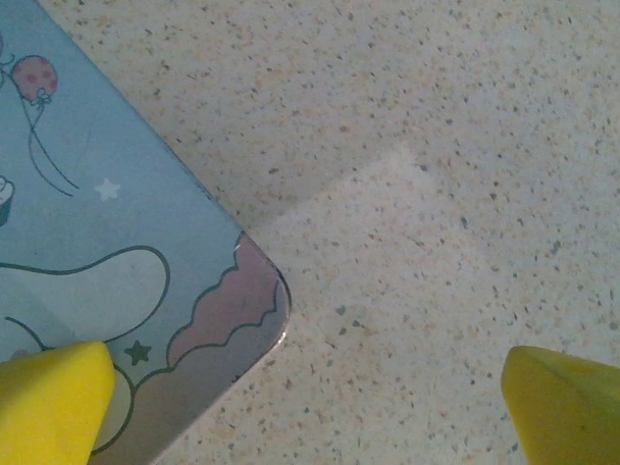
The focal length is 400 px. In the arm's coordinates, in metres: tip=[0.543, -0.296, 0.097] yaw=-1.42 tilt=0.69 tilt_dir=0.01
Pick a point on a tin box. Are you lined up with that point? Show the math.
Tin box: at (88, 231)
Where the gripper would land if lowered vertically: (286, 337)
Offset right in the image ≈ -0.054 m
Offset up in the image ≈ 0.031 m
Image right, in the arm's axes = (cos(yaw), sin(yaw)) = (cos(-1.42), sin(-1.42)) = (0.150, -0.989)
Image up, in the arm's axes = (-sin(yaw), cos(yaw)) = (0.989, 0.150)
Move = offset right × image right + offset up × image up = -0.054 × (0.150, -0.989) + 0.031 × (0.989, 0.150) = (0.023, 0.058) m
Goal = tip + move = (0.543, -0.296) + (0.023, 0.058) = (0.566, -0.238) m
Distance to move = √(0.023² + 0.058²) = 0.062 m
Lined up (within 0.02 m)? 0.062 ≥ 0.02, so no
